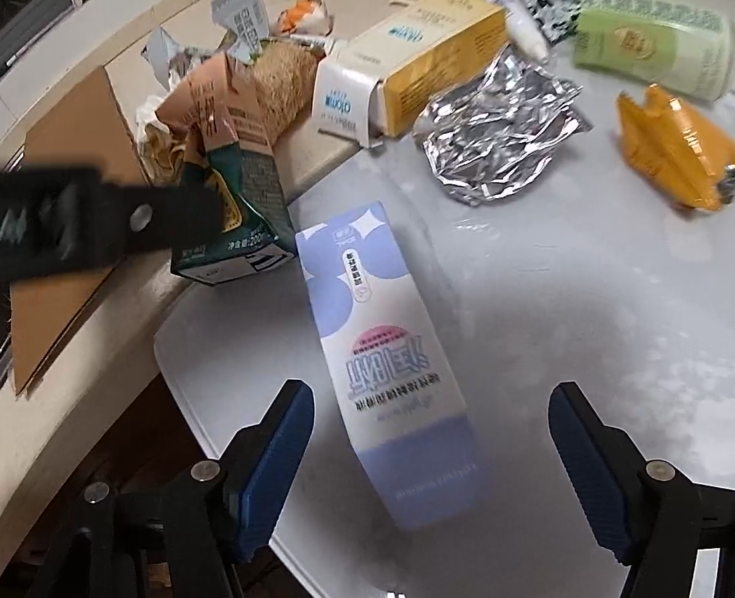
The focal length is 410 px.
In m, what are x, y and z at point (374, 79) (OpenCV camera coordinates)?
(0.000, -0.103, 0.174)

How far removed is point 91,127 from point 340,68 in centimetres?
34.0

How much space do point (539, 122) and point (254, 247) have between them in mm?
129

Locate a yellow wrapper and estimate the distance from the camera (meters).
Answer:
[677, 150], 0.141 meters

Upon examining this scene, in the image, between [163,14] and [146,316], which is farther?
[163,14]

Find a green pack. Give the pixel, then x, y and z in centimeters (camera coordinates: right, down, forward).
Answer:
(650, 44), at (16.4, -15.4, 16.7)

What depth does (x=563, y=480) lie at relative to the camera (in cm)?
12.3

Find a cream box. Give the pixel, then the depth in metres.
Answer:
(411, 56), 0.177 metres

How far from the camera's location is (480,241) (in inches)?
6.80

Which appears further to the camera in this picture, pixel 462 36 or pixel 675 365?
pixel 462 36

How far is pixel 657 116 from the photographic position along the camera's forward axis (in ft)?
0.475

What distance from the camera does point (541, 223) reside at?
0.554 ft

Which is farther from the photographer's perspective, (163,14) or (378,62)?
(163,14)

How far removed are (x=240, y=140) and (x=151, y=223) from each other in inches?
3.35

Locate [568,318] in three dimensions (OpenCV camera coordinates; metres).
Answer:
(0.079, 0.008, 0.148)

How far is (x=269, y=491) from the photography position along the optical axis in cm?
8.2

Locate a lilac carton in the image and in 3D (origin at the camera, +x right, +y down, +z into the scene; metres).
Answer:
(384, 363), at (0.005, 0.021, 0.131)

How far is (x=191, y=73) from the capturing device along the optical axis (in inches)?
6.09

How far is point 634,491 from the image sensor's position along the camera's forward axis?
2.55 inches

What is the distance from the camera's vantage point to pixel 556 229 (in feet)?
0.544

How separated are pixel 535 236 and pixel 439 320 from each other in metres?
0.057
